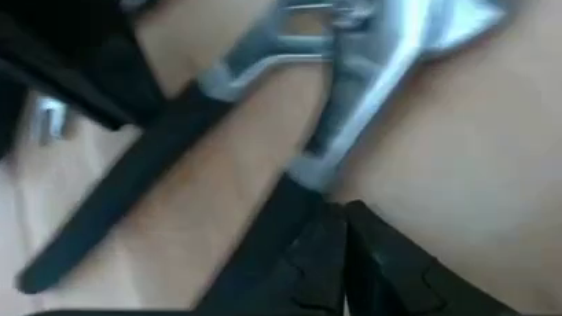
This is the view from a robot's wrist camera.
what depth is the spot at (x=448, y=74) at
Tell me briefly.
Around 3.7 inches.

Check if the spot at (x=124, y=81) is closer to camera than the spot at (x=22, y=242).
Yes

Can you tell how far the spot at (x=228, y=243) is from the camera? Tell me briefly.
The camera is 4.7 inches from the spot at (x=228, y=243).

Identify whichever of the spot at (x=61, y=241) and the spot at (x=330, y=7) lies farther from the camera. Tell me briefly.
I think the spot at (x=61, y=241).

